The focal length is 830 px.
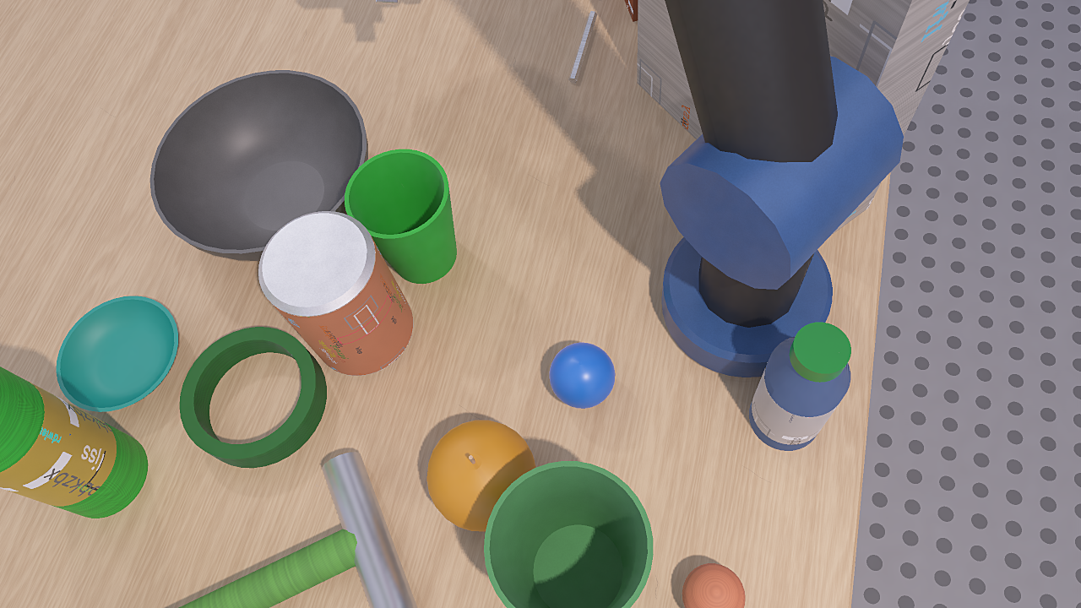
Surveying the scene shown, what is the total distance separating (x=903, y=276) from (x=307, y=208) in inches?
50.70

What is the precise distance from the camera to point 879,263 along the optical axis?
595mm

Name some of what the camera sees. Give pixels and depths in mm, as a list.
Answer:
- cup [568, 540]: 529 mm

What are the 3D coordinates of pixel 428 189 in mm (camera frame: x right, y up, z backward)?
(-80, 82, -599)

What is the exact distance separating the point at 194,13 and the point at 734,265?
58.6 cm

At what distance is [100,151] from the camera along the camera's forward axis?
70.9cm

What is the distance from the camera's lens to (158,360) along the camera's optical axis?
0.613 metres

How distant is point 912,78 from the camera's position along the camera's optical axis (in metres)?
0.468

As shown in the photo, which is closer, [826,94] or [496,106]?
[826,94]

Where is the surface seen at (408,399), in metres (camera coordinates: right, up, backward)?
(-0.093, -0.067, -0.585)

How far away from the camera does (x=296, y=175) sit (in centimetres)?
67.4

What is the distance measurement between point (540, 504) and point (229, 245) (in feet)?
1.057

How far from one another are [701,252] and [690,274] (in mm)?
99

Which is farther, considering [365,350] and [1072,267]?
[1072,267]

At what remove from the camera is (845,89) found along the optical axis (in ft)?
1.351

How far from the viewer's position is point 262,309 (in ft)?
2.059

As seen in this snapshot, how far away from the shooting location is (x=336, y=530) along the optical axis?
0.550m

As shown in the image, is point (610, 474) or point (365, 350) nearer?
point (610, 474)
